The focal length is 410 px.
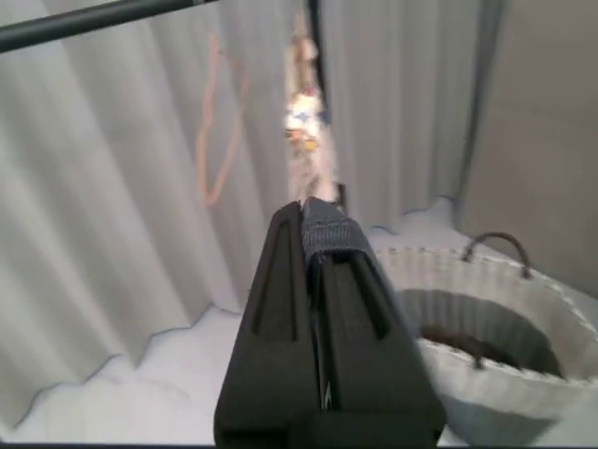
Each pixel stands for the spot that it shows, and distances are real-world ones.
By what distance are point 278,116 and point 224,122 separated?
0.182 metres

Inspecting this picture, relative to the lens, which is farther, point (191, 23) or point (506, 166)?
point (506, 166)

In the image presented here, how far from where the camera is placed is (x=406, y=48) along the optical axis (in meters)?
1.469

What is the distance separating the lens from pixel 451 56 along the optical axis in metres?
1.623

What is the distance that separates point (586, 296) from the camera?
1.440 meters

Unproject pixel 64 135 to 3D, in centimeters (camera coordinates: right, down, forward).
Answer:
(-61.4, -23.3, 100.6)

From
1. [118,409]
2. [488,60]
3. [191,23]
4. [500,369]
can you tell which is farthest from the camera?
[488,60]

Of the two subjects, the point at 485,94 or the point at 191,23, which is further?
the point at 485,94

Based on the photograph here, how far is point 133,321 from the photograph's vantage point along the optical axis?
1349 mm

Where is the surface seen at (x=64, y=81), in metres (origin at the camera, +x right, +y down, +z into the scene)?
(-0.581, -0.353, 0.952)

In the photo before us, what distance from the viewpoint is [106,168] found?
1093 mm

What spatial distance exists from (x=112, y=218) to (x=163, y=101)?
1.259 ft

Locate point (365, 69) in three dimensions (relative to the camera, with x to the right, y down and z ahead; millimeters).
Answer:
(222, -526, 1390)

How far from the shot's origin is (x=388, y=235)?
6.044 ft

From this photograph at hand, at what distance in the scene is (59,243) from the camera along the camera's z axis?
3.588 feet

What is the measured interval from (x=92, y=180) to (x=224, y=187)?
1.299 ft

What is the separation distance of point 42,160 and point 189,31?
0.514 metres

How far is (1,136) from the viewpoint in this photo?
0.922 m

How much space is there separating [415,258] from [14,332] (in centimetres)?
120.6

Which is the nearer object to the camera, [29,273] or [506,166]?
[29,273]

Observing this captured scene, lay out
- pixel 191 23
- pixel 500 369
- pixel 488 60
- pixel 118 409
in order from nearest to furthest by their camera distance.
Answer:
pixel 500 369 < pixel 191 23 < pixel 118 409 < pixel 488 60

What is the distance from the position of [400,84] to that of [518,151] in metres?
0.482

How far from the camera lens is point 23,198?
1.007 meters
